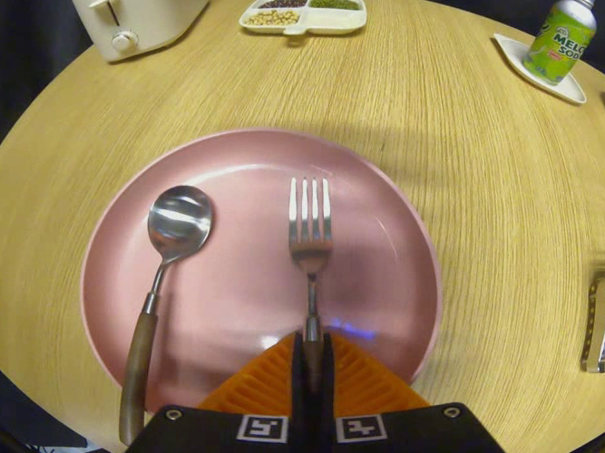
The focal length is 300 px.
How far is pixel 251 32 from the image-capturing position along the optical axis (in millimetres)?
299

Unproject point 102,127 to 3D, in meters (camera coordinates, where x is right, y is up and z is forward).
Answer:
(-0.208, 0.114, 0.238)

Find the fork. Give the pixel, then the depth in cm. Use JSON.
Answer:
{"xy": [310, 243], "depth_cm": 17.7}

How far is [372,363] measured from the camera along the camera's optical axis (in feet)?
0.362

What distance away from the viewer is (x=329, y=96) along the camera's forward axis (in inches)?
9.51

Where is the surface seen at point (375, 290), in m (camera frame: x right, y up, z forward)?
(0.042, -0.043, 0.166)

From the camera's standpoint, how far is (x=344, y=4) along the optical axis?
30.4cm

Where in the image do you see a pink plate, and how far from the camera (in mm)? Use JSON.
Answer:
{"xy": [234, 297], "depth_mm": 171}

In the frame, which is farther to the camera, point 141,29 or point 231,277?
point 141,29

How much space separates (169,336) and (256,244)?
8.8 centimetres

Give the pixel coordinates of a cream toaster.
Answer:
(139,3)

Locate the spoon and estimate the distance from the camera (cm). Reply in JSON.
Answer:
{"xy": [166, 262], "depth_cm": 17.1}

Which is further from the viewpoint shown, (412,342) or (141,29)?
(141,29)

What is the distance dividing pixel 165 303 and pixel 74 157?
20.3cm

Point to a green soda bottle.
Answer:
(563, 39)

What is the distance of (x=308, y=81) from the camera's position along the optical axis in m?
0.251

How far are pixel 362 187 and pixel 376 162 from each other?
43mm

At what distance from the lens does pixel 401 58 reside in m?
0.266

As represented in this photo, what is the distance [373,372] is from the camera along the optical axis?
0.103m

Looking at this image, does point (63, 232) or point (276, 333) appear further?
point (63, 232)

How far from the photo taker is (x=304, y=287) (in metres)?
0.170

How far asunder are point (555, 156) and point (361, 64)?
23.0 centimetres
